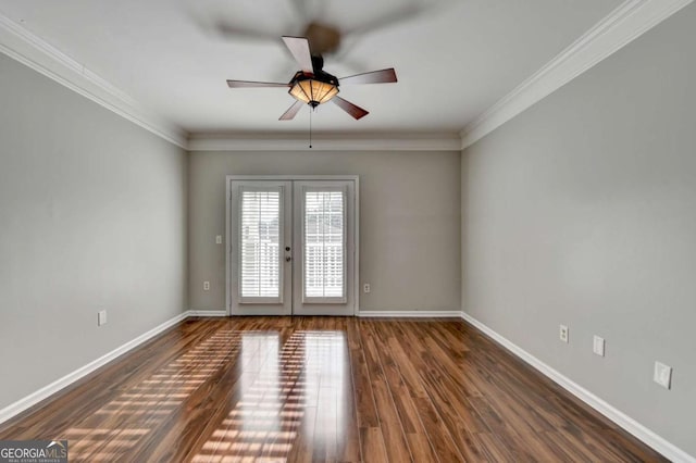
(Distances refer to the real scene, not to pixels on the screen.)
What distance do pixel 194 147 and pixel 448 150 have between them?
12.3ft

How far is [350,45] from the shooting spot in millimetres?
2445

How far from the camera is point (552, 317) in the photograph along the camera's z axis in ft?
9.09

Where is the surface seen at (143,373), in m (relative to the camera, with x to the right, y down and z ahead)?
(-1.83, 1.27, 2.85)

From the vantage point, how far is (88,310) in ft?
9.34

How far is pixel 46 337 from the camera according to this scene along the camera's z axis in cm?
243

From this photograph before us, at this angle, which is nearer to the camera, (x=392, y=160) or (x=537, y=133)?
(x=537, y=133)

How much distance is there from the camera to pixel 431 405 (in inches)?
90.9

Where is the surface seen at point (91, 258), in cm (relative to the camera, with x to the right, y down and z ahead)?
(-232, 24, 290)

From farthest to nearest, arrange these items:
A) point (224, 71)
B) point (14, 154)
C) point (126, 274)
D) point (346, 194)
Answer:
point (346, 194), point (126, 274), point (224, 71), point (14, 154)

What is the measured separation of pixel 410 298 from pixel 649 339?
9.69ft

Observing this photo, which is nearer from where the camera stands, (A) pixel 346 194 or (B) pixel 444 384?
(B) pixel 444 384

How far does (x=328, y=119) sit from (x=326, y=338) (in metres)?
2.70

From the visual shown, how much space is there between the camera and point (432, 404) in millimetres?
2324

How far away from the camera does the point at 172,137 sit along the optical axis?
4.29m

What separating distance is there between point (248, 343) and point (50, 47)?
3.11m

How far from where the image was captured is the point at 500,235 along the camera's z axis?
367cm

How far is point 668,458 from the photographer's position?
5.86 feet

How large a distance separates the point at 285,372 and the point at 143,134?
311 cm

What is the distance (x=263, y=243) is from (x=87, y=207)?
217 cm

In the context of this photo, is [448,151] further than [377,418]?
Yes

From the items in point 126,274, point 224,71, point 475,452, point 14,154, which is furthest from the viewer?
point 126,274

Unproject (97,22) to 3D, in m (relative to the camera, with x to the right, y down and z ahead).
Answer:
(-1.71, -1.42, 2.18)
